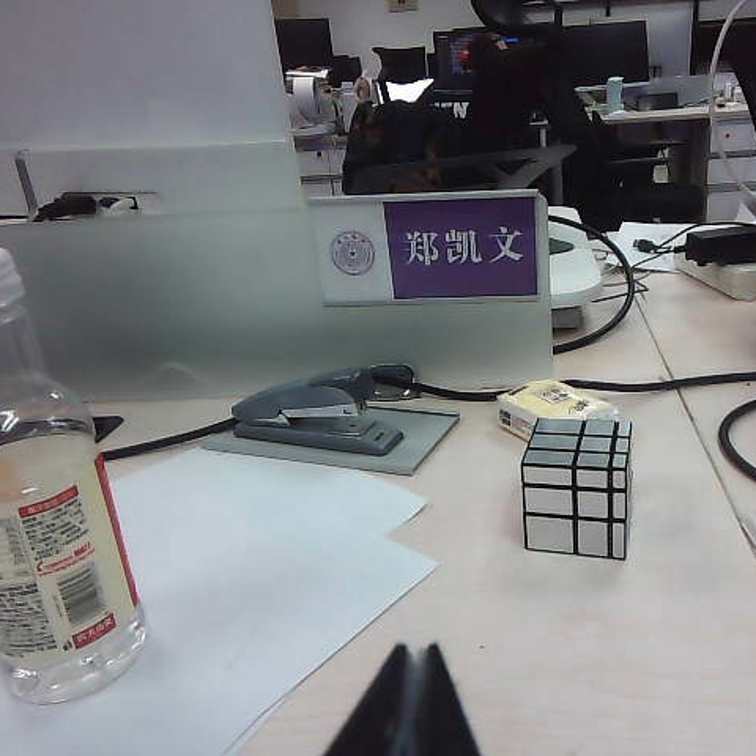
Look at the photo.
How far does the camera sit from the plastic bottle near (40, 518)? It's 30.4 cm away.
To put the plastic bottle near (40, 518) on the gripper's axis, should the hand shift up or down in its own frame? Move the gripper down.
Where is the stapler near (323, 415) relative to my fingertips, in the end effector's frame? Shift 11.6 cm to the left, 22.1 cm down and 37.3 cm forward.
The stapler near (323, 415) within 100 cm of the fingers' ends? yep
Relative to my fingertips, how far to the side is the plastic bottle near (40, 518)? It comes to 18.1 cm to the left.
